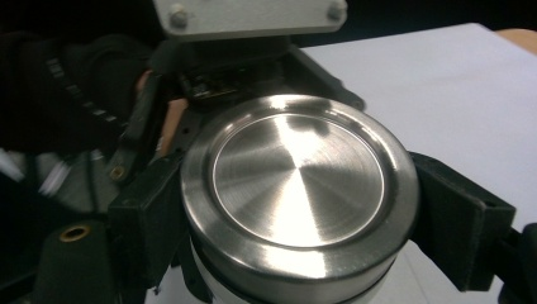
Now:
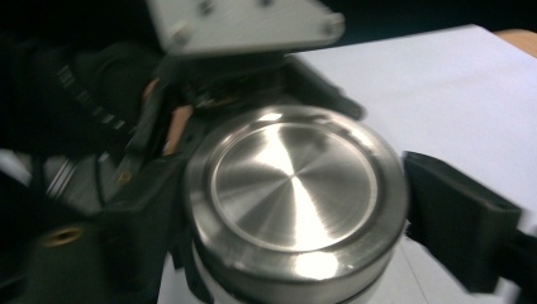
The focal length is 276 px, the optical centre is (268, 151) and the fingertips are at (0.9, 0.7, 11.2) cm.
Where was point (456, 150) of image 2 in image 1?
[452, 145]
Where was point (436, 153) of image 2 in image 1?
[431, 150]
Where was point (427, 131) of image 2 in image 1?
[424, 126]
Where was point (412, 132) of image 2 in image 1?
[409, 127]
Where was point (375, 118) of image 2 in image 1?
[373, 113]
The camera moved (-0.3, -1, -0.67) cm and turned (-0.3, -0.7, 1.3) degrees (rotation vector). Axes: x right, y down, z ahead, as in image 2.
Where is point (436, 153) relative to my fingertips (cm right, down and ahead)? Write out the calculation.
Match in image 1: (431, 150)
Lens distortion: small
Without the rotation = (431, 150) rotated by (0.3, 0.7, -1.3) degrees = (436, 145)
Disparity in y = 145 - 153 = -8 px, too small to triangulate
Estimated depth ~ 28.9 cm
Right of the camera ~ 17.8 cm
Down from the camera ~ 0.2 cm
Offset = (right, down, depth) - fingertips = (17.8, 0.2, 28.9) - (0.9, 0.7, 11.2) = (16.9, -0.5, 17.7) cm
Is that point where the fingertips would close? no
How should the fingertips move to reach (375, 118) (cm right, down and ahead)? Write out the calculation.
Match in image 1: (373, 113)
Lens distortion: small
Without the rotation = (373, 113) rotated by (0.3, 0.7, -1.3) degrees = (376, 109)
Disparity in y = 109 - 118 = -9 px, too small to triangulate
Estimated depth ~ 34.0 cm
Right of the camera = (x - centre x) * depth / focal length = (375 - 268) * 34.0 / 276 = 13.2 cm
Down from the camera = (y - centre y) * depth / focal length = (118 - 151) * 34.0 / 276 = -4.1 cm
Offset = (right, down, depth) - fingertips = (13.2, -4.1, 34.0) - (0.9, 0.7, 11.2) = (12.3, -4.8, 22.8) cm
Is that point where the fingertips would close? no
